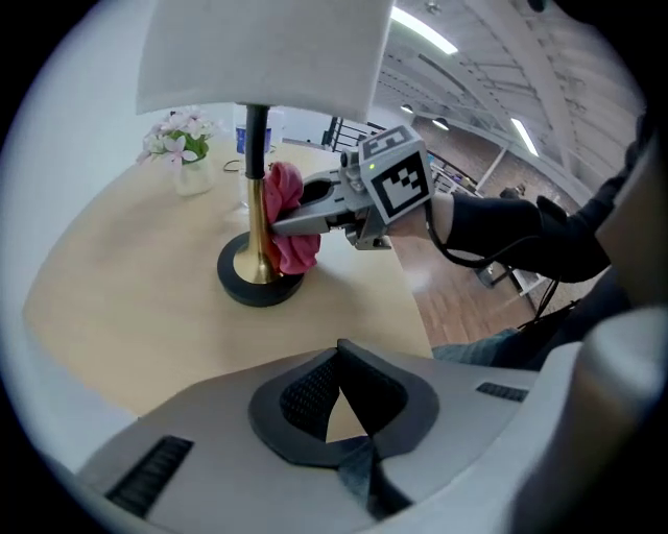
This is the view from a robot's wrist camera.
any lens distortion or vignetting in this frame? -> Yes, strong fisheye distortion with dark corners
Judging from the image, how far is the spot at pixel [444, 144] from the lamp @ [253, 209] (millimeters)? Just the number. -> 5964
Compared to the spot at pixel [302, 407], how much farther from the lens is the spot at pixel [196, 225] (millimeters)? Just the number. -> 180
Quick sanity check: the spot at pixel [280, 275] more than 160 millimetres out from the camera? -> yep
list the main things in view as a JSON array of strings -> ["table lamp", "pink cloth", "flowers in a white pot", "gripper with a black and white marker", "person's arm", "table", "ceiling lights"]
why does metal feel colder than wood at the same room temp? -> Metal conducts heat away from your skin faster than wood does.
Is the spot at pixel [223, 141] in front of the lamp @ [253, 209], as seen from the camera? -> nope
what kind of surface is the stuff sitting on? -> A light wood tabletop
